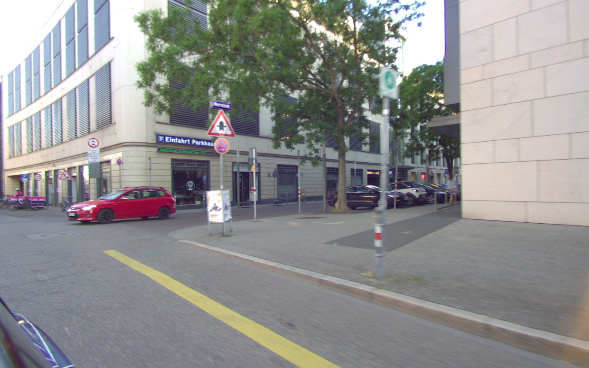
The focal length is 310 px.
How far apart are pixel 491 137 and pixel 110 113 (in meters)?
21.6

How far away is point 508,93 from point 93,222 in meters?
14.5

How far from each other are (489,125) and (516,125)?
704mm

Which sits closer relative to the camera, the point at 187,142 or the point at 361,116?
the point at 361,116

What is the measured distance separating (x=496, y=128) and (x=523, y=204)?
228 centimetres

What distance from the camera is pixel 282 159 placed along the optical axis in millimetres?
28757

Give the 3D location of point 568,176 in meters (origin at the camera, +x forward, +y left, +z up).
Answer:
(8.30, -7.16, 0.20)

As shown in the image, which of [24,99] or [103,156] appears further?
[24,99]

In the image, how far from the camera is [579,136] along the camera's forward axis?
8.12 m

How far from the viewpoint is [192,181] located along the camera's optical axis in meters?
22.0

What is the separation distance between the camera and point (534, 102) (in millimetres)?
8768

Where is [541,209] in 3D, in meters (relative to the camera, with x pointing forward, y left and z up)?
(8.72, -6.79, -0.68)

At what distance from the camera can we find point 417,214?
9.96 m

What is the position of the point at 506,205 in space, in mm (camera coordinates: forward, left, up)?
(9313, -6208, -613)

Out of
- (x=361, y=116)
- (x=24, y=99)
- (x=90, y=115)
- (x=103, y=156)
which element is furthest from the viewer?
(x=24, y=99)

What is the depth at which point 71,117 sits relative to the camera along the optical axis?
26344 mm

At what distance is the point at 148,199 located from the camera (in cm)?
1423

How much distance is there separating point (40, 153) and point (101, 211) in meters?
28.1

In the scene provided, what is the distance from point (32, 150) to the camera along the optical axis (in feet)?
114

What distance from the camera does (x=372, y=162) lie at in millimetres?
41841

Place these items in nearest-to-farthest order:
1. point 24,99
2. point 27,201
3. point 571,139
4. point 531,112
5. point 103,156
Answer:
point 571,139, point 531,112, point 103,156, point 27,201, point 24,99

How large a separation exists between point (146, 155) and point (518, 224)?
1904 cm

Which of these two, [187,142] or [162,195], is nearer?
[162,195]
